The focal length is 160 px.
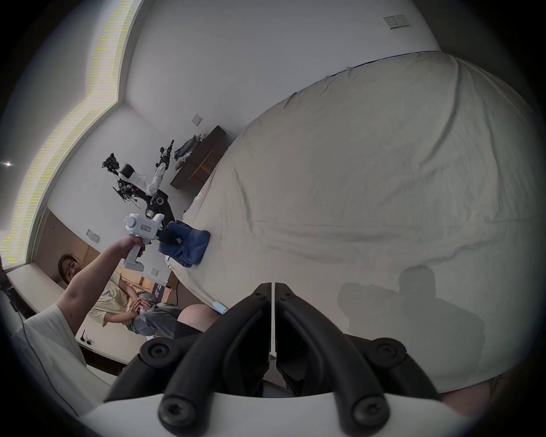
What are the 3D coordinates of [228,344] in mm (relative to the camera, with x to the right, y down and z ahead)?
(-18, 50, 50)

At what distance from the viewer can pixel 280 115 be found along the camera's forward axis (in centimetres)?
89.6

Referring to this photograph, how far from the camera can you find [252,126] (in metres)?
1.267

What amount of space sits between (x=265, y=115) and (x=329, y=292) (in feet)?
4.507

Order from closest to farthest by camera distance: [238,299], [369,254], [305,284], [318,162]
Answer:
[369,254] → [305,284] → [238,299] → [318,162]

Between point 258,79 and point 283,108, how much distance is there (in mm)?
428

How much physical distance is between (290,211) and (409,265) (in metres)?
0.254

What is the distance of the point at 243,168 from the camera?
0.726 meters

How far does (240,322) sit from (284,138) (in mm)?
681

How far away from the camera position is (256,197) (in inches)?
19.31

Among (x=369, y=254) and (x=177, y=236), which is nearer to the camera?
(x=369, y=254)

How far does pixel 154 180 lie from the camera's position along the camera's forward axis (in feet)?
3.998

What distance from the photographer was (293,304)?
0.078 meters

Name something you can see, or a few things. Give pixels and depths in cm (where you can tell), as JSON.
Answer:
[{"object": "shirt", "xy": [191, 244], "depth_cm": 53.5}, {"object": "seated person", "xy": [118, 304]}]

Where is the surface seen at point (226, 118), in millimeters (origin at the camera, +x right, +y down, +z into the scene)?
(-504, -1087, 1493)

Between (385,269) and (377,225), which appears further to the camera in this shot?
(377,225)

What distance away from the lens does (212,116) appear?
150.4cm

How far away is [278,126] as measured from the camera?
0.777 meters
